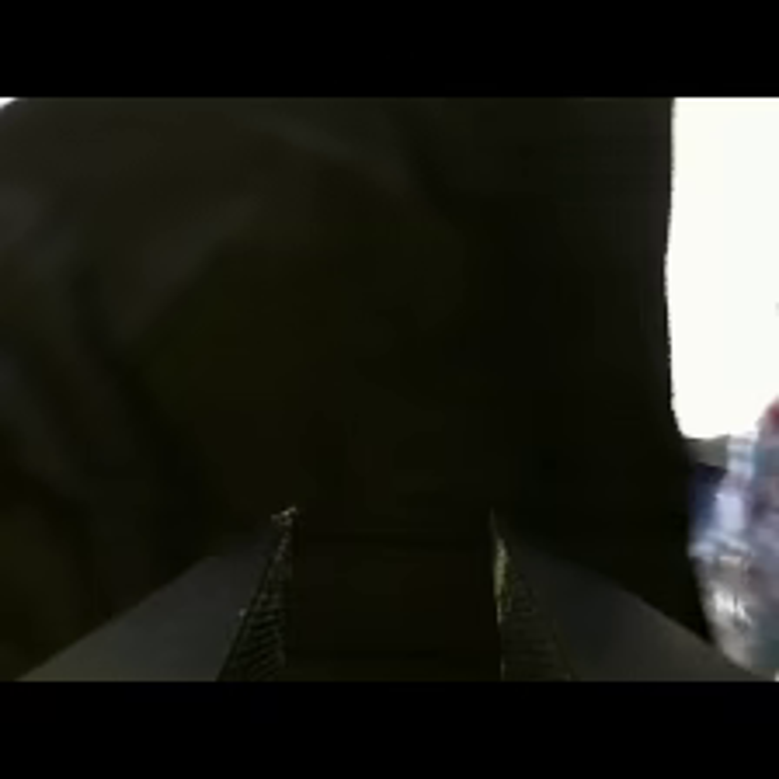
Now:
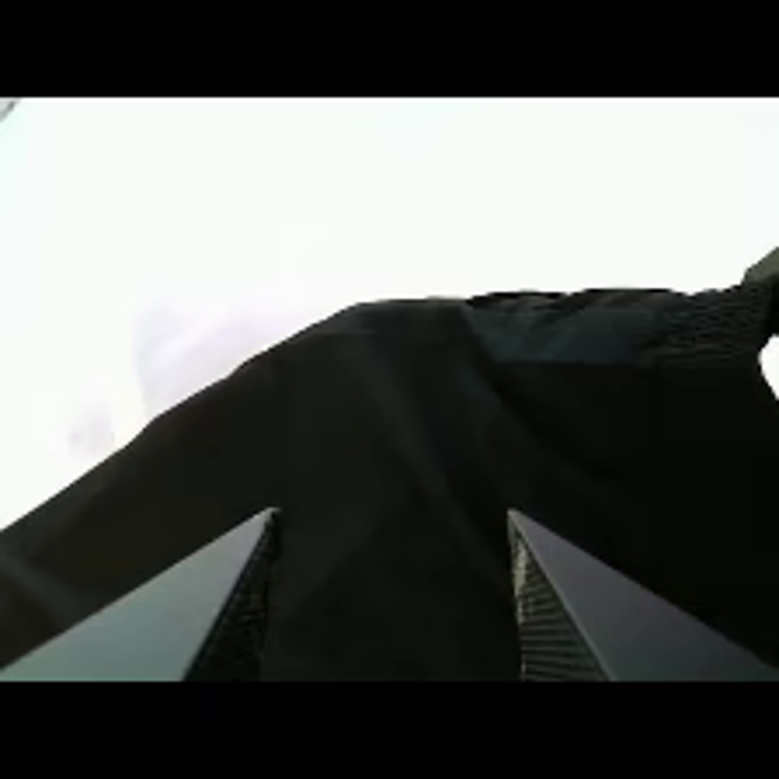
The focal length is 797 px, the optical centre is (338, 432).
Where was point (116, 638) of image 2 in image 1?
on the gripper
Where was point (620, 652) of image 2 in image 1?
on the gripper
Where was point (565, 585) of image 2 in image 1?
on the gripper
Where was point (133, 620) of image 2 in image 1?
on the gripper
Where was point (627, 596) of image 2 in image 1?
on the gripper
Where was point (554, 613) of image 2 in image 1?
on the gripper
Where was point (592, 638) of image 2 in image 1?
on the gripper
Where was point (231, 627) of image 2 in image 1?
on the gripper
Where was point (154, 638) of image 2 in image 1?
on the gripper
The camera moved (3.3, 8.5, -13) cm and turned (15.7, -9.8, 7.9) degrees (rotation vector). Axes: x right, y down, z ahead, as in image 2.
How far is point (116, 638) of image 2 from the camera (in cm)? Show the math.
Same point in image 1: it moves with the camera, so can't triangulate
Depth ≈ 11.2 cm
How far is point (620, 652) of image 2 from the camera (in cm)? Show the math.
Same point in image 1: it moves with the camera, so can't triangulate
Depth ≈ 12.4 cm
